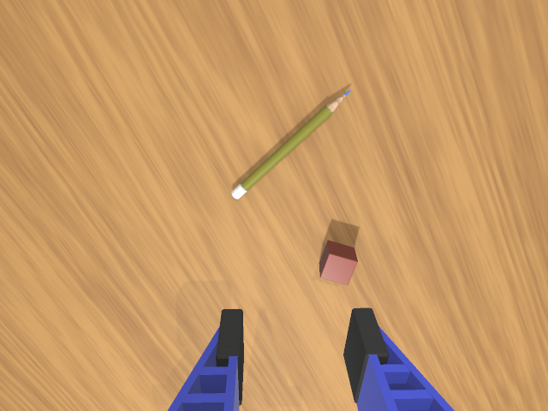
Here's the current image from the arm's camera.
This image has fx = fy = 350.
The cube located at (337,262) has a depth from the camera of 265 mm.
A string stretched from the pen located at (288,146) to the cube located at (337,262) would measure 95 mm.
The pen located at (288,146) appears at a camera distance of 251 mm.
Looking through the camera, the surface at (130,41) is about 242 mm away.
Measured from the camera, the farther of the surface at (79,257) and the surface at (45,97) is the surface at (79,257).
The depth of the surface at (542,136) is 240 mm.
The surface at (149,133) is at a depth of 265 mm.
